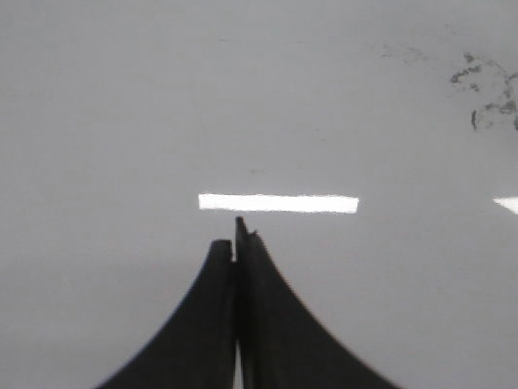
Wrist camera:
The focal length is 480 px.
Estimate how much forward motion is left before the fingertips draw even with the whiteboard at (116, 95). 24.3 centimeters along the approach axis.
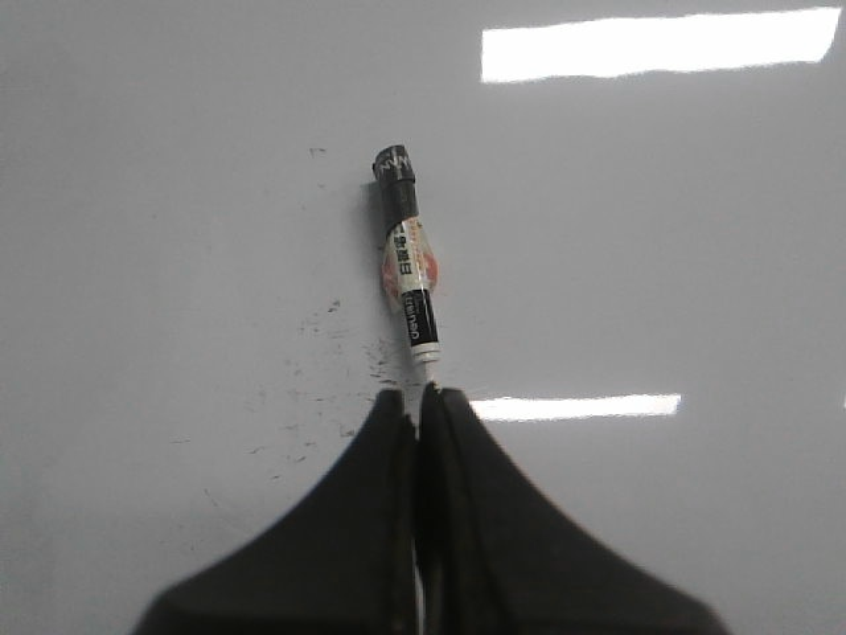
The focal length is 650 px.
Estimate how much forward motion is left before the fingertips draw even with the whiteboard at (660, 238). 25.4 centimeters along the approach axis.
